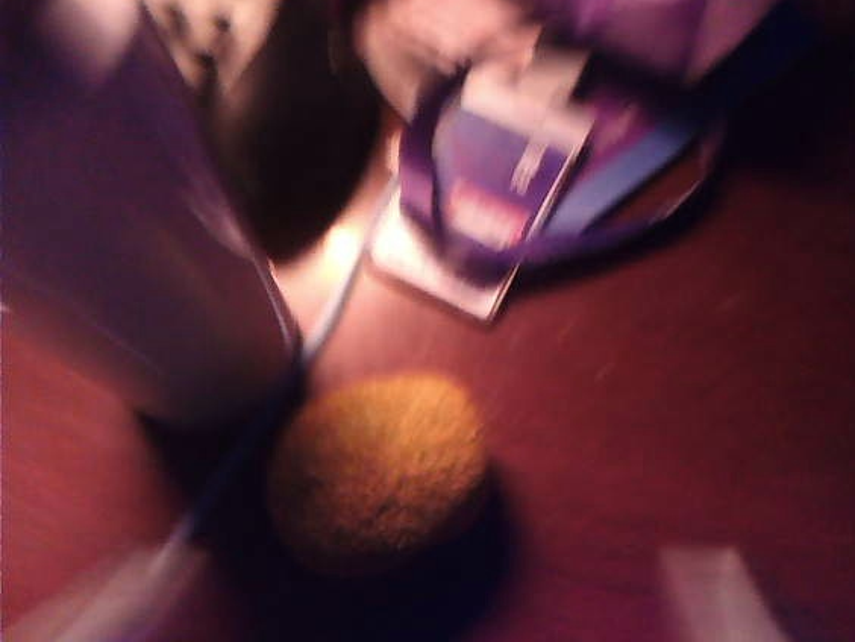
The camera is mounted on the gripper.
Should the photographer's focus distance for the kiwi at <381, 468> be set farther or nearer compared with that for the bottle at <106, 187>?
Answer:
farther
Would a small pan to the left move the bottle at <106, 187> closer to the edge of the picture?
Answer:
no
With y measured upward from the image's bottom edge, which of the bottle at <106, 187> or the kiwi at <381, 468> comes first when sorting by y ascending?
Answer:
the kiwi
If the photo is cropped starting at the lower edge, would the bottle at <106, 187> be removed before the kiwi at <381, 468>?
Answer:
no
